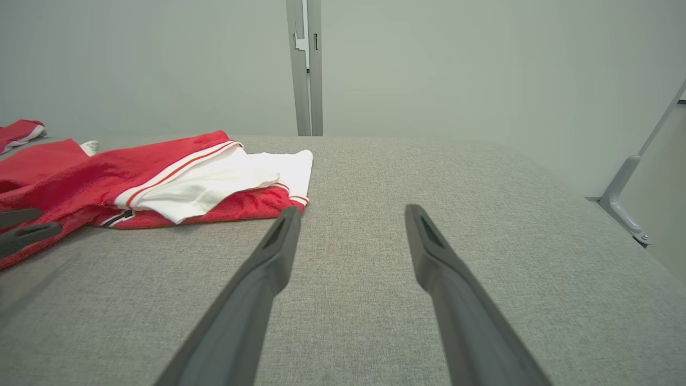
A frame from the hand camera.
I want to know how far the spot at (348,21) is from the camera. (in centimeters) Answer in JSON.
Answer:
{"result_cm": 61.9}
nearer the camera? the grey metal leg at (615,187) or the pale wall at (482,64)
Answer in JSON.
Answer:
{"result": "pale wall"}
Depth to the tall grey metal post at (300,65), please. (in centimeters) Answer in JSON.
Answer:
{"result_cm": 67.1}
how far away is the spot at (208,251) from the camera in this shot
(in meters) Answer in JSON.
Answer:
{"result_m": 0.232}
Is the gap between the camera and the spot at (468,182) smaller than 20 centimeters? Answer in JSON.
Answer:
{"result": false}
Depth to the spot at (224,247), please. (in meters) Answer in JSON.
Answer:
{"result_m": 0.235}
